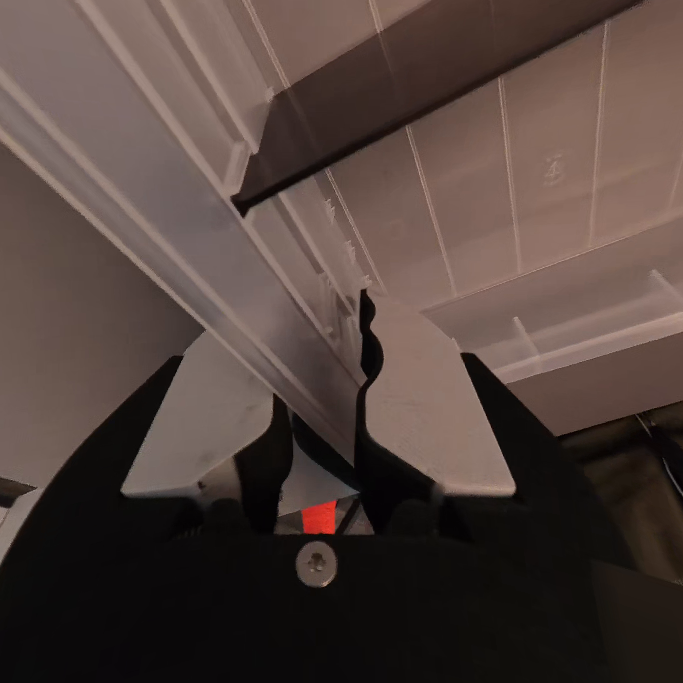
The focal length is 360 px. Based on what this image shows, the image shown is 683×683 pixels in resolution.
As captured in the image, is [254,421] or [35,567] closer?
[35,567]

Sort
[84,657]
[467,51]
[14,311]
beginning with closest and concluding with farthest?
[84,657] → [467,51] → [14,311]

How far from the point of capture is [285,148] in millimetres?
83

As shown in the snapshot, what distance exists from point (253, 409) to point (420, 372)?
41 millimetres

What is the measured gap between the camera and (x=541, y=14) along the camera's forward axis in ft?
0.214

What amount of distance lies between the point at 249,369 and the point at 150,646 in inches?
1.85

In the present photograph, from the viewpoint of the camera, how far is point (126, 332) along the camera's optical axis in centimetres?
19.6

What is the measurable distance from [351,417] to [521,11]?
0.112m

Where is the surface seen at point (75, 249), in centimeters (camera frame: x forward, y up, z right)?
(15.5, 4.3, -12.1)

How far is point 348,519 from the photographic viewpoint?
202.5cm

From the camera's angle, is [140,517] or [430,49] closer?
[140,517]

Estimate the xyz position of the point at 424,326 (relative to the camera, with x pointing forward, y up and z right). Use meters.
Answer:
(0.105, 0.005, 0.024)

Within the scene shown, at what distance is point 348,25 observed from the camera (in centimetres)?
10.8

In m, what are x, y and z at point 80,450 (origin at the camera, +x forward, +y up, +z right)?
(0.070, -0.021, -0.051)

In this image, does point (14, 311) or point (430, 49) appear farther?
point (14, 311)

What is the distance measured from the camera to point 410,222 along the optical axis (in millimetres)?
165

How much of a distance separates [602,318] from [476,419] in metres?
0.138

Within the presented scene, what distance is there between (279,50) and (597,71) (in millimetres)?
114

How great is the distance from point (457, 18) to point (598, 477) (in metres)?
0.423

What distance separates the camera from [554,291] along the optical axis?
0.626ft

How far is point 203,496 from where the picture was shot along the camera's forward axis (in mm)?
64

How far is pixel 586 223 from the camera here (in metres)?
0.176

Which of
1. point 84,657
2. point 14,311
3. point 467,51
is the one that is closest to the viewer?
point 84,657
